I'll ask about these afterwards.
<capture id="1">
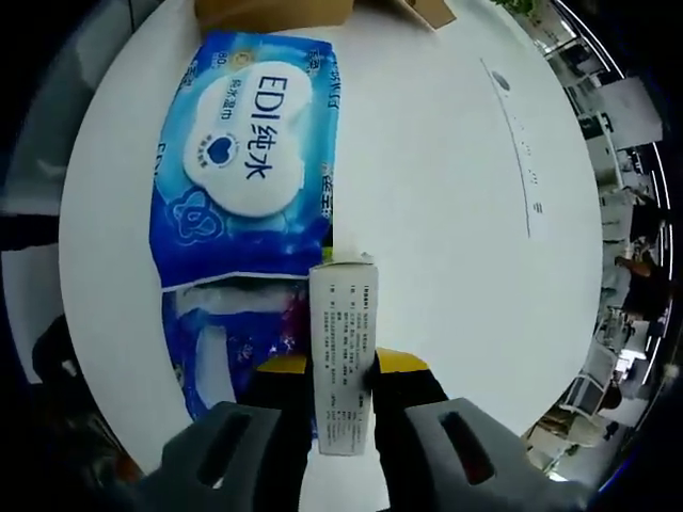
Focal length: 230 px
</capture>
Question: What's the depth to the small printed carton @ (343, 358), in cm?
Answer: 9.3

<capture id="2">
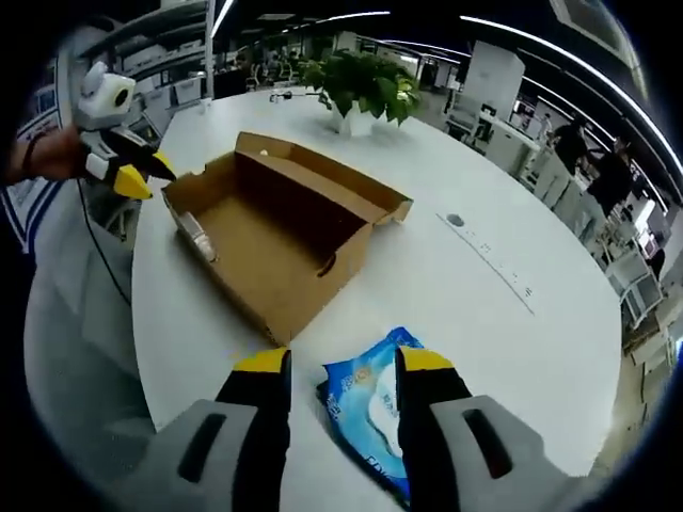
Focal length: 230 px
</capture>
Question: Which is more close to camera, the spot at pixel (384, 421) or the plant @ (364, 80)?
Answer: spot at pixel (384, 421)

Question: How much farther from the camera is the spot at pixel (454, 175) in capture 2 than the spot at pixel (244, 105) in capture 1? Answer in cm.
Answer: 46.2

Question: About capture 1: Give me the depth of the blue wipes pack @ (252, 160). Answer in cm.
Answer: 10.7

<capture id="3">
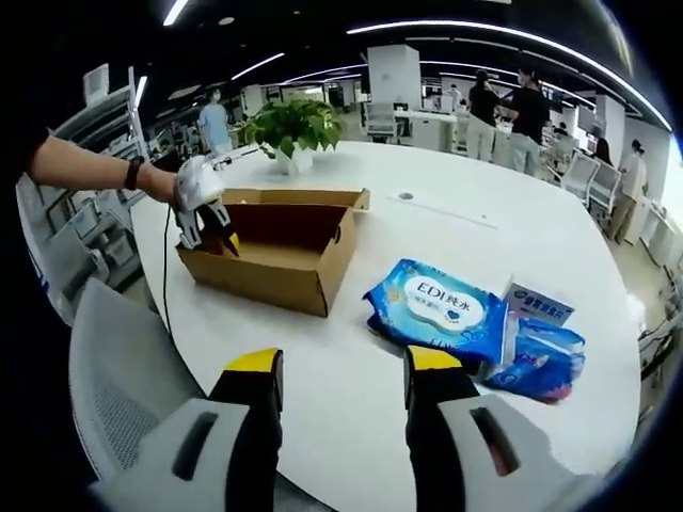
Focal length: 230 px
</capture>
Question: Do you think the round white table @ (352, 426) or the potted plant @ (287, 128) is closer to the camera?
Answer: round white table

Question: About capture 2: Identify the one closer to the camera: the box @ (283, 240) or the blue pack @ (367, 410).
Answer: blue pack

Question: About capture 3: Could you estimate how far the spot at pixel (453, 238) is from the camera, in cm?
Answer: 40.7

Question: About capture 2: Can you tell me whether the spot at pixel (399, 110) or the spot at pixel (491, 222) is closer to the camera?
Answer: spot at pixel (491, 222)

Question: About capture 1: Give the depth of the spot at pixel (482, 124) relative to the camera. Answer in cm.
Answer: 18.9

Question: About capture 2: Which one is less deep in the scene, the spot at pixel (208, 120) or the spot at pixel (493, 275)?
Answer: spot at pixel (493, 275)

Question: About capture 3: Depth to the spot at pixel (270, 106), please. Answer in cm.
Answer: 61.1

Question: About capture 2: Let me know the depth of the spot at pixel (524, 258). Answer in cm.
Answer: 37.0

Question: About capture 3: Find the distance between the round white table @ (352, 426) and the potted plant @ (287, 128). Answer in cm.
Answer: 77.7

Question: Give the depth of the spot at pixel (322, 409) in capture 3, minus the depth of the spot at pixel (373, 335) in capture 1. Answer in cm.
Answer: 10.4

